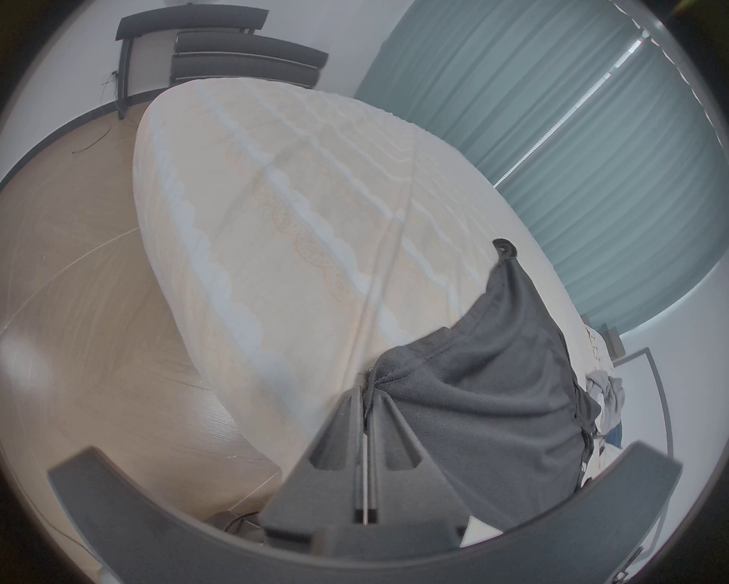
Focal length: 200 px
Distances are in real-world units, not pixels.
From the spot at pixel 279,162 to the spot at pixel 365,253 it is 11.2cm.
Looking at the spot at pixel 271,219 and the spot at pixel 279,162, the camera sits closer to the spot at pixel 271,219.
The spot at pixel 270,383 and the spot at pixel 187,274 are 7.3cm apart.
The estimated depth of the spot at pixel 270,383 from the camera is 8.2cm.
Comparing the spot at pixel 431,348 with the spot at pixel 522,151, the nearer to the camera is the spot at pixel 431,348.
Between the spot at pixel 187,274 and the spot at pixel 365,253, the lens is nearest to the spot at pixel 187,274.
The distance of the spot at pixel 522,151 from the spot at pixel 271,219 is about 172.9cm.
